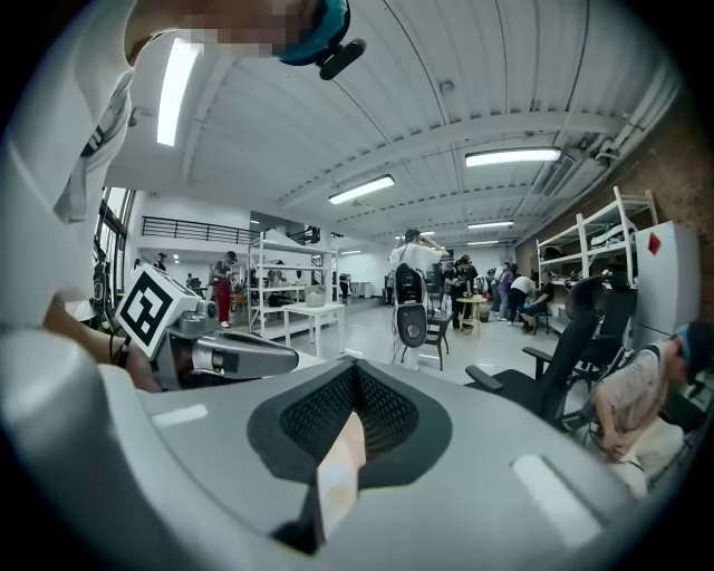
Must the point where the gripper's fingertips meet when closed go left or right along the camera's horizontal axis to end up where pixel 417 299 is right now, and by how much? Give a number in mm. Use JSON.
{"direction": "right", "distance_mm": 621}

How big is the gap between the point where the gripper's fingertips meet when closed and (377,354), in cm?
250.1

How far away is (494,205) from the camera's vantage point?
316.6 cm

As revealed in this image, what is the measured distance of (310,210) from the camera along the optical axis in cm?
390.0

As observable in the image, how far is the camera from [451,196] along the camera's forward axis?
3.04 metres

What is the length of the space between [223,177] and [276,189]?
3.207 ft

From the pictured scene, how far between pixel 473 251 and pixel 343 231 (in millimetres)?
4246

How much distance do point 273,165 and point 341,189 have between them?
50.97 inches

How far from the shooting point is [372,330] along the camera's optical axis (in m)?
3.38

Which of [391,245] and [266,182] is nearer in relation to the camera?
[266,182]

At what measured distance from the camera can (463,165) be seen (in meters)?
2.08

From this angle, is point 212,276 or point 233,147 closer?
point 233,147

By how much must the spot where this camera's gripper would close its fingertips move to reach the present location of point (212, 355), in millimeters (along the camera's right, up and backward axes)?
(-122, -16, -9)

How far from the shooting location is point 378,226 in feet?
15.94

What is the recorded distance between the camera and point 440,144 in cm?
151.5

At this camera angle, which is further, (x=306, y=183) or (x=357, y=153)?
(x=306, y=183)

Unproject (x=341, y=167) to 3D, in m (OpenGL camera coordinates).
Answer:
(-0.227, 1.672, -2.271)

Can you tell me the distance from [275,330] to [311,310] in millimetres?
1159

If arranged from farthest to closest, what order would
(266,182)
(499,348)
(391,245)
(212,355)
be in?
(391,245) → (266,182) → (499,348) → (212,355)

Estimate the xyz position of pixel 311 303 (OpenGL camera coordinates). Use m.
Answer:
(-0.661, -0.371, -2.401)

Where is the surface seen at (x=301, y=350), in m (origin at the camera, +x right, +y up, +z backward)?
(-0.871, -1.140, -2.468)

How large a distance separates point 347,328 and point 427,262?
8.025ft

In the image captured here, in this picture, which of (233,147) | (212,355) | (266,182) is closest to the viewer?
(212,355)

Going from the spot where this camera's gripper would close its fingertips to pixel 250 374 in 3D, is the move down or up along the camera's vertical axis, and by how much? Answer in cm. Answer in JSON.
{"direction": "down", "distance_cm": 3.8}

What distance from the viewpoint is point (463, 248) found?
4972 mm

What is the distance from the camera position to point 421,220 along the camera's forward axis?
4.45 meters

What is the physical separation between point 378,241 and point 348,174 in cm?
300.1
